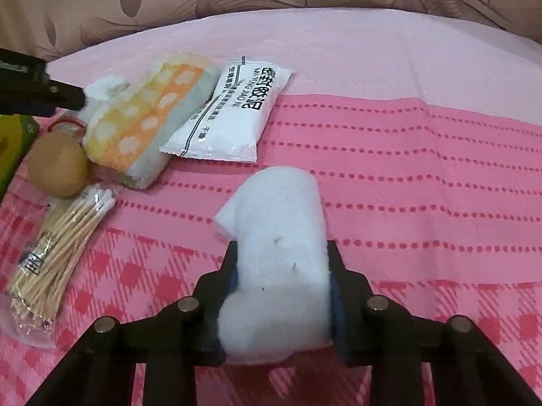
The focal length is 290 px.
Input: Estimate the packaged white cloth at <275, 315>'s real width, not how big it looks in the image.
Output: 33 millimetres.
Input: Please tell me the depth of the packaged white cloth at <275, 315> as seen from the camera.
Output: 82 millimetres.
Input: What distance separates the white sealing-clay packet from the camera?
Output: 166 millimetres.
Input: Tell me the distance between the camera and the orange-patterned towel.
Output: 157 millimetres.
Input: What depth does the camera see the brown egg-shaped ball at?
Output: 127 millimetres.
